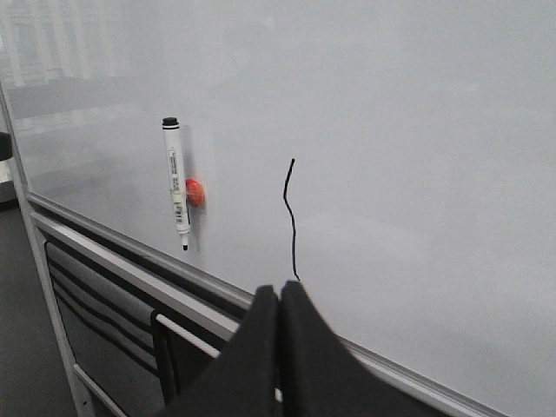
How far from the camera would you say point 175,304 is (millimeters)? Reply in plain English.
Close to 524 mm.

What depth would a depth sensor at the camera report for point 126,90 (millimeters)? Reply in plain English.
About 467 mm.

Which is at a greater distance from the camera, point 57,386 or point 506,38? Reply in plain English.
I'd go with point 57,386.

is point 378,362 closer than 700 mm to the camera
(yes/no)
Yes

